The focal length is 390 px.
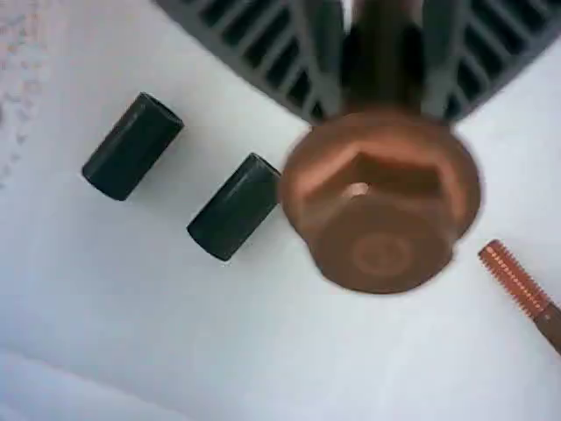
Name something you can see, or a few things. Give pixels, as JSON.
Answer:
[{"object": "copper bolt", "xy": [381, 205]}]

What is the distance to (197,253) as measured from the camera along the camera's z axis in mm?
283

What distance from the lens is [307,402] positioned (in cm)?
28.3

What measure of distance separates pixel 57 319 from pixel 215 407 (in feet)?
0.416

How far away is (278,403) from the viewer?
0.924ft

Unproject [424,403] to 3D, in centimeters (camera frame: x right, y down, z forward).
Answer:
(10.4, 13.9, 28.6)

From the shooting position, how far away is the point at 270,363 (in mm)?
283

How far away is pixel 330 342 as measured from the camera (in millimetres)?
286

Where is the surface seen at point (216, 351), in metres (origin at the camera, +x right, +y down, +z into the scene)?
(-0.045, 0.100, 0.281)

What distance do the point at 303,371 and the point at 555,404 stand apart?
187 mm

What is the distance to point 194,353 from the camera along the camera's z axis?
0.281 m

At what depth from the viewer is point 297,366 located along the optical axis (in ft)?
0.930

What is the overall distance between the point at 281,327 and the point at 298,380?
0.128 ft

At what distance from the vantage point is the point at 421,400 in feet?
0.940

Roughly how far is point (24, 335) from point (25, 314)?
15mm
